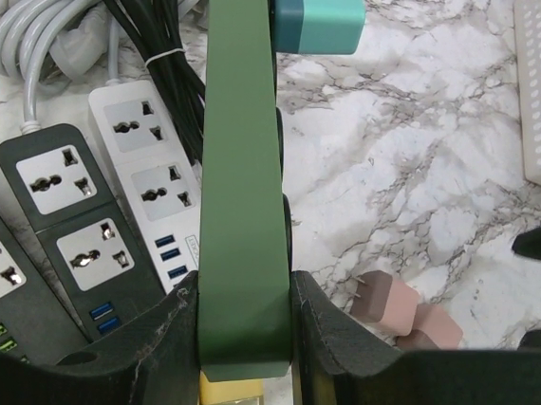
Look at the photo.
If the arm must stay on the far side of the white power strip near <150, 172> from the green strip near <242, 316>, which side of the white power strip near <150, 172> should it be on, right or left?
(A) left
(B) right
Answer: A
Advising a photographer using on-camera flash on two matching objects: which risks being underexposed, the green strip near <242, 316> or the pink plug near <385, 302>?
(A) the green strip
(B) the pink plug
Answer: B
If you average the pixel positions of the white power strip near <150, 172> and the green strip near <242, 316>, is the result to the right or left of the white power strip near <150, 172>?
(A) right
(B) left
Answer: A
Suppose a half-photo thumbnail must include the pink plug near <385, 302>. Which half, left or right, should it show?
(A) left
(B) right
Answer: B
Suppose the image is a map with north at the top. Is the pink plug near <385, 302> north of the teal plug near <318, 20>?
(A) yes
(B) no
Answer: B
